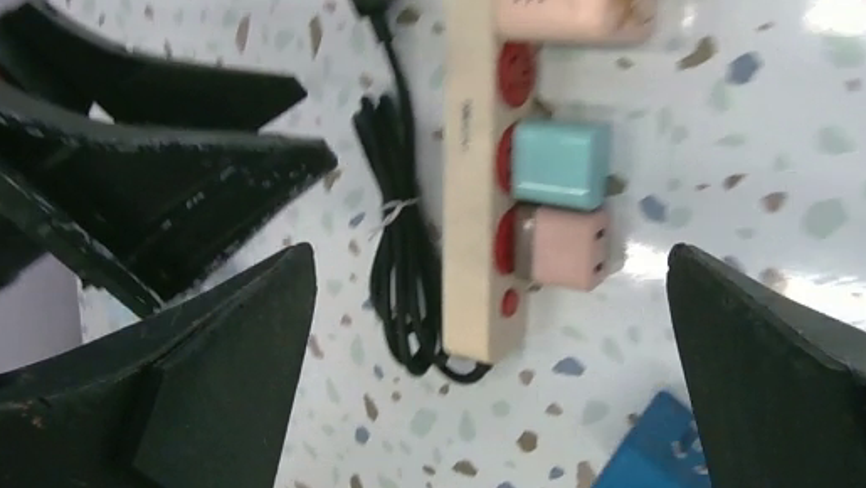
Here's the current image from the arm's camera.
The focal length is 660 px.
which way should the gripper go, right or left, to line up with the red outlet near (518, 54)?

Right.

Which way along the left-right axis of the frame is the hand from the teal plug block near (559, 155)?

Left.

Picture-wise, does getting the teal plug block near (559, 155) to the red outlet require moving it down or up?

Up.

